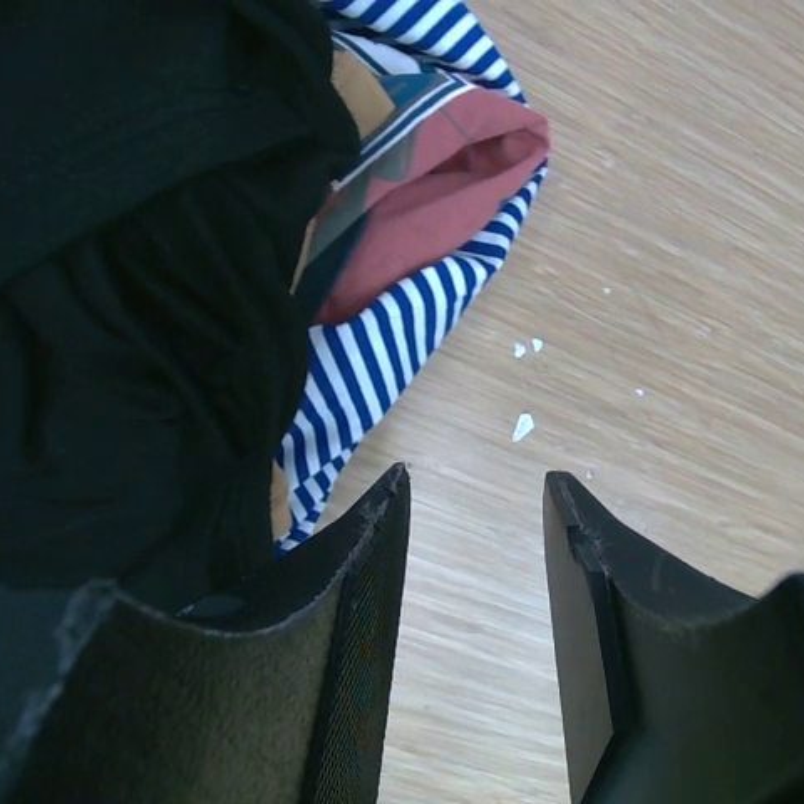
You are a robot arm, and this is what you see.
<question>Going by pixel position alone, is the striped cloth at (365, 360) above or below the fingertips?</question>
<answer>The striped cloth at (365, 360) appears above the fingertips in the shot.</answer>
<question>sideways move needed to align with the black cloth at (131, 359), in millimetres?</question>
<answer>Best guess: 102 mm left.</answer>
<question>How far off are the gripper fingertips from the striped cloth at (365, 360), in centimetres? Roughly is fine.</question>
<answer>approx 11 cm</answer>
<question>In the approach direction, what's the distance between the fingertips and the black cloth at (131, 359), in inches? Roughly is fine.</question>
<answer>Something like 2 in.</answer>
